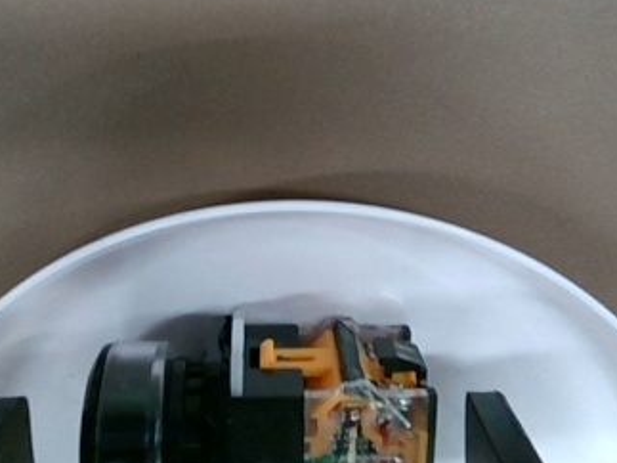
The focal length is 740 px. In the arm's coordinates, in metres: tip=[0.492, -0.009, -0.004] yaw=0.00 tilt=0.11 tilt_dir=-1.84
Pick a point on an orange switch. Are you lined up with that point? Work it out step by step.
Orange switch: at (264, 433)
Where the gripper would land: (247, 408)
Error right in the picture ≈ 0.005 m
Error up in the picture ≈ 0.012 m, ignoring height (the point only appears below the landing spot because of the viewpoint)
Picture right, in the arm's axes = (cos(yaw), sin(yaw)) = (cos(0.00), sin(0.00)) = (1.000, 0.000)
Picture up, in the arm's axes = (-sin(yaw), cos(yaw)) = (0.000, 1.000)
Move = error right × picture right + error up × picture up = 0.005 × (1.000, 0.000) + 0.012 × (0.000, 1.000) = (0.005, 0.012) m
New position = tip + move = (0.492, -0.009) + (0.005, 0.012) = (0.497, 0.003) m
Length of the move = √(0.005² + 0.012²) = 0.013 m
Lined up (within 0.02 m)? 0.013 < 0.02, so yes
